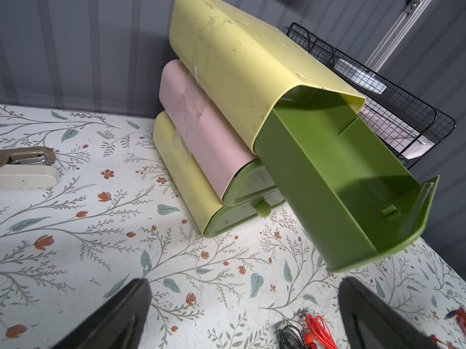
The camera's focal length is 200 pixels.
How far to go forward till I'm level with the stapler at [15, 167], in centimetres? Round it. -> Roughly 14 cm
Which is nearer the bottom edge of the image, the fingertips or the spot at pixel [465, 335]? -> The spot at pixel [465, 335]
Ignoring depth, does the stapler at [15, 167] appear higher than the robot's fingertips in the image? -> Yes
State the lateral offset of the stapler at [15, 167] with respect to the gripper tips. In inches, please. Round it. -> Left: 10 in
